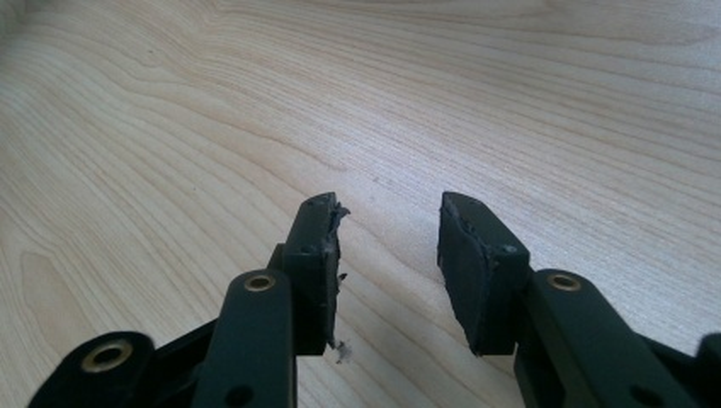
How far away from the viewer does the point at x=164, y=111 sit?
20.3 cm
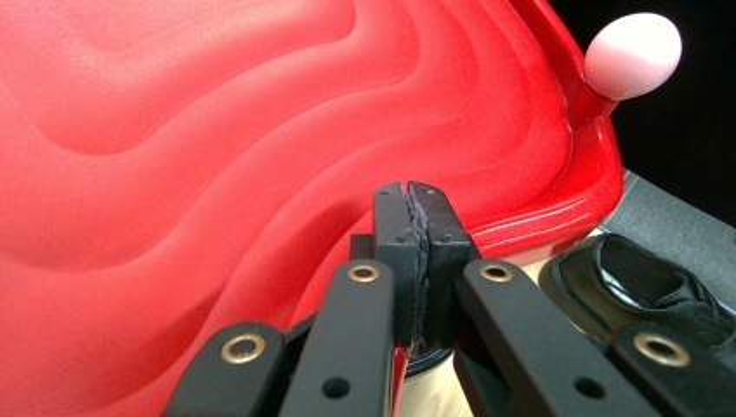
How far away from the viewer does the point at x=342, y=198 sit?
11.9 cm
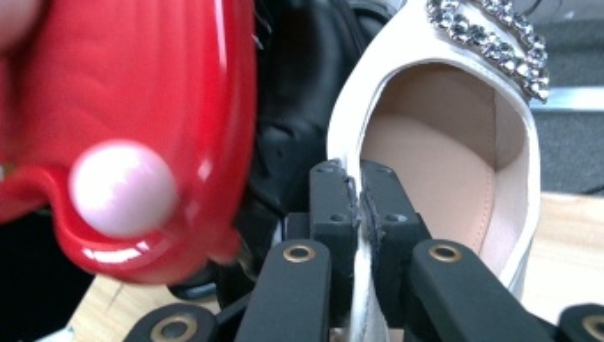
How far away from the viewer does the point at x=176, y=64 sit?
16.7 cm
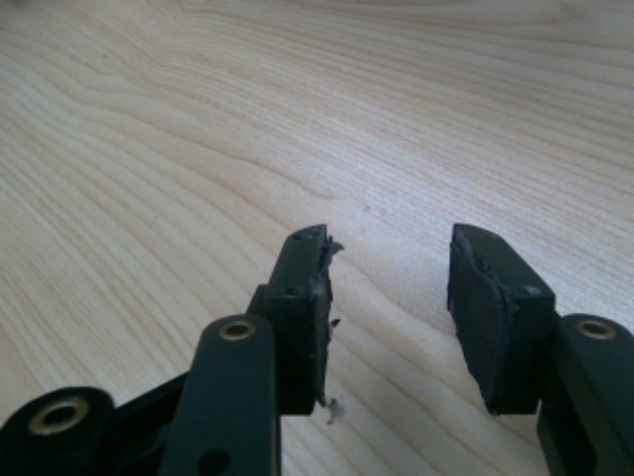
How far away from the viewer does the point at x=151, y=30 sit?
23.2 cm
